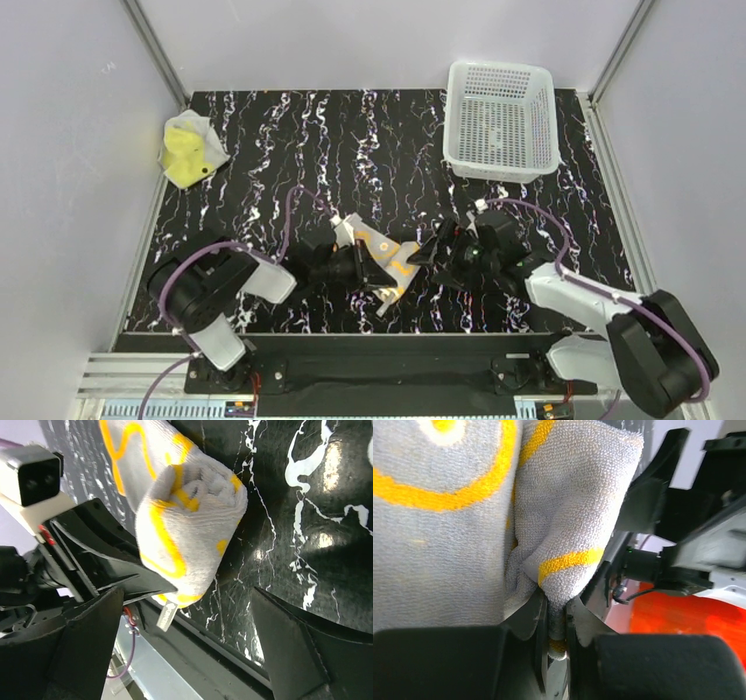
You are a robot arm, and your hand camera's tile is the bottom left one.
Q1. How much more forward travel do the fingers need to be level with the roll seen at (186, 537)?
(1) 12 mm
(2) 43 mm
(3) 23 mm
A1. (3) 23 mm

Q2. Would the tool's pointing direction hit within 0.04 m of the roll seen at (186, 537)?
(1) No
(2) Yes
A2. (2) Yes

